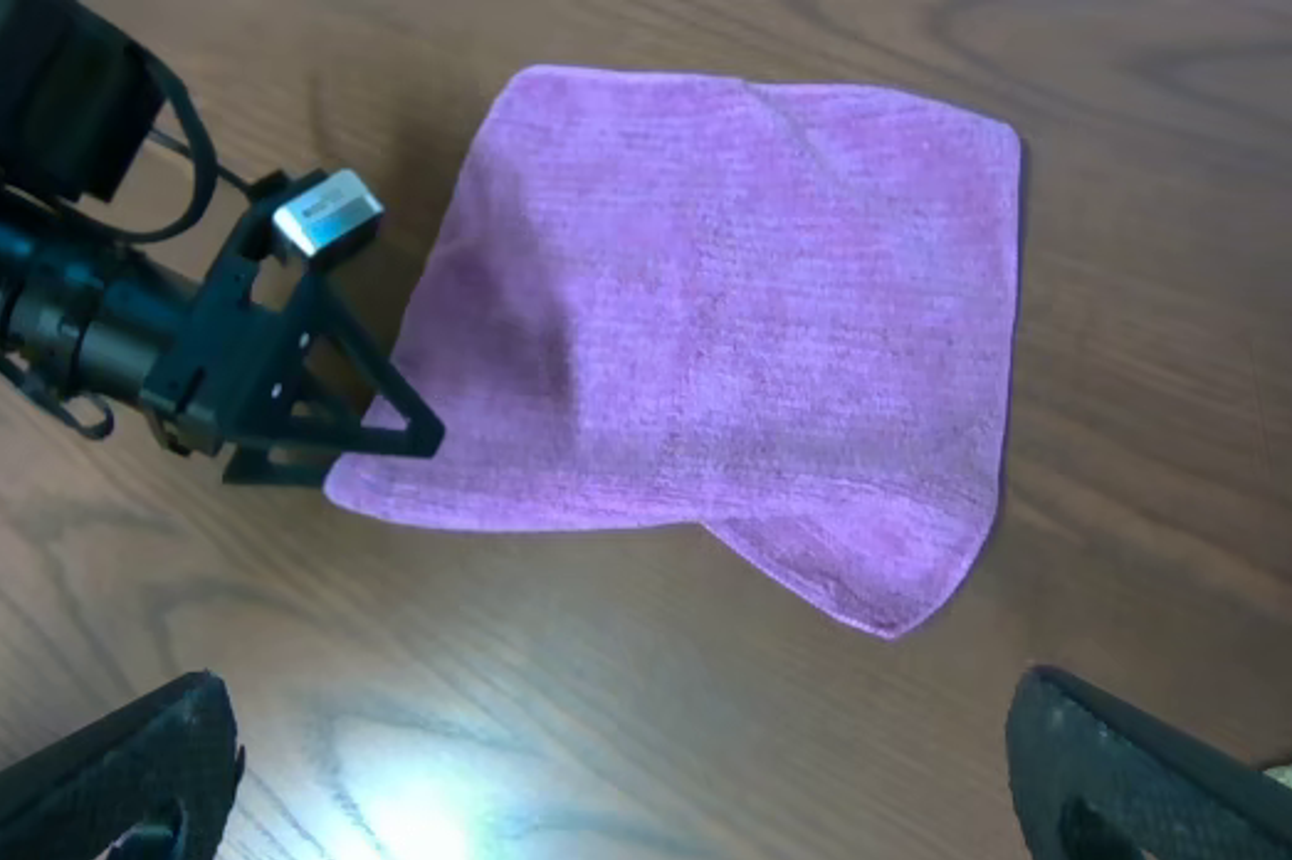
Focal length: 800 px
Question: Width across the purple cloth, please.
Answer: Probably around 297 millimeters.

